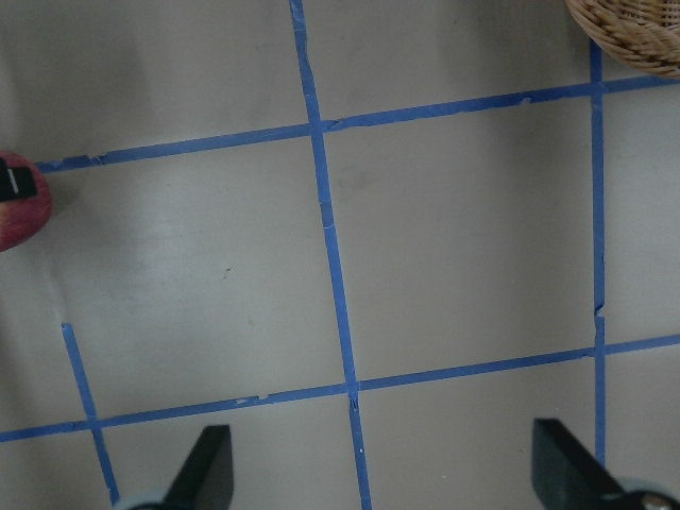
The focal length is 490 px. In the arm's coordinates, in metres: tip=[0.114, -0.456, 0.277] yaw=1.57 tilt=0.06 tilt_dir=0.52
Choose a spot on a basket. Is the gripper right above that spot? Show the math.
Basket: pixel (635, 31)
Where the gripper would land: (346, 267)
Offset right in the picture ≈ 0.222 m
Offset up in the picture ≈ 0.184 m
Picture right, in the arm's axes = (cos(yaw), sin(yaw)) = (cos(1.57), sin(1.57)) = (0.001, 1.000)
Picture up, in the arm's axes = (-sin(yaw), cos(yaw)) = (-1.000, 0.001)
Move = offset right * picture right + offset up * picture up = 0.222 * (0.001, 1.000) + 0.184 * (-1.000, 0.001) = (-0.184, 0.222) m
Target = tip + move = (0.114, -0.456) + (-0.184, 0.222) = (-0.070, -0.234) m
Length of the move = sqrt((-0.184)^2 + 0.222^2) = 0.288 m
Lined up (within 0.02 m)? 0.288 >= 0.02, so no
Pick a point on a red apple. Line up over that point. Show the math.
Red apple: pixel (24, 217)
Where the gripper would land: (346, 267)
Offset right in the picture ≈ -0.235 m
Offset up in the picture ≈ 0.058 m
Picture right, in the arm's axes = (cos(yaw), sin(yaw)) = (cos(1.57), sin(1.57)) = (0.001, 1.000)
Picture up, in the arm's axes = (-sin(yaw), cos(yaw)) = (-1.000, 0.001)
Move = offset right * picture right + offset up * picture up = -0.235 * (0.001, 1.000) + 0.058 * (-1.000, 0.001) = (-0.058, -0.235) m
Target = tip + move = (0.114, -0.456) + (-0.058, -0.235) = (0.056, -0.691) m
Length of the move = sqrt((-0.058)^2 + (-0.235)^2) = 0.242 m
Lined up before moving (within 0.02 m)? 0.242 >= 0.02, so no
